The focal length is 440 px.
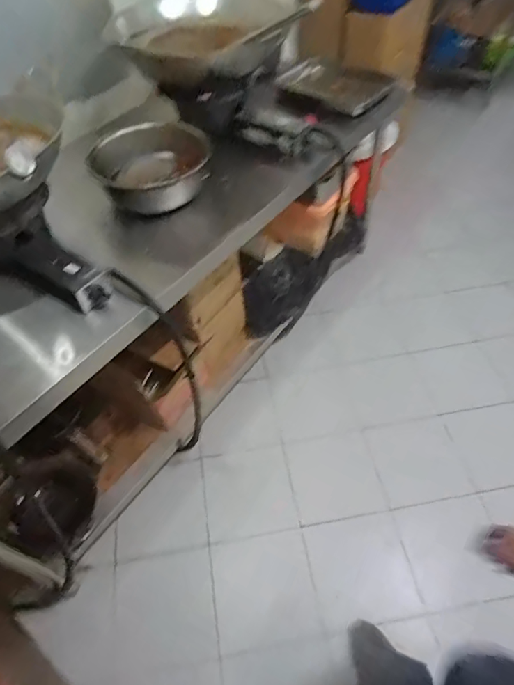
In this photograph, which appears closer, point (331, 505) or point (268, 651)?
point (268, 651)

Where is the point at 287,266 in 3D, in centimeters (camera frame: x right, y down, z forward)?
(14.0, -34.6, 200.9)

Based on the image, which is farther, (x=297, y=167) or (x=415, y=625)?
(x=297, y=167)

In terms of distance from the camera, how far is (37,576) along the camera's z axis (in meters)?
1.160

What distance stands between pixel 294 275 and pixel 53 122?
45.04 inches

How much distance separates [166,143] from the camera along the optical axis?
4.137ft

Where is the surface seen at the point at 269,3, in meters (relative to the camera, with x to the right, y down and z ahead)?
(0.042, -1.109, 1.451)

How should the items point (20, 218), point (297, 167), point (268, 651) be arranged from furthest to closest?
1. point (297, 167)
2. point (268, 651)
3. point (20, 218)

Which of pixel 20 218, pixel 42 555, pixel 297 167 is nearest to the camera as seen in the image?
pixel 20 218

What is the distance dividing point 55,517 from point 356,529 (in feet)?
2.968

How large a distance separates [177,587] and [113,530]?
0.269m

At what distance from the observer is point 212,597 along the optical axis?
137.7 cm

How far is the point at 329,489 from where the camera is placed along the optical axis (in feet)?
5.277

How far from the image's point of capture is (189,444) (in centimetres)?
151.9

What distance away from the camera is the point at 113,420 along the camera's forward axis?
55.86 inches

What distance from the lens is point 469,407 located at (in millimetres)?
1764

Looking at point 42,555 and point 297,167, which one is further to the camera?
point 297,167

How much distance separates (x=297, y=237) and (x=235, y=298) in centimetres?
48.5

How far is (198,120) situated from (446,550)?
63.42 inches

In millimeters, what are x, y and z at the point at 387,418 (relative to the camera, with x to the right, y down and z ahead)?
(520, 301, 1766)

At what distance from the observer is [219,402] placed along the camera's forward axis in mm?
1657

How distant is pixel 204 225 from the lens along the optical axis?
1340 millimetres

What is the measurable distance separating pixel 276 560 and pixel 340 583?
208mm
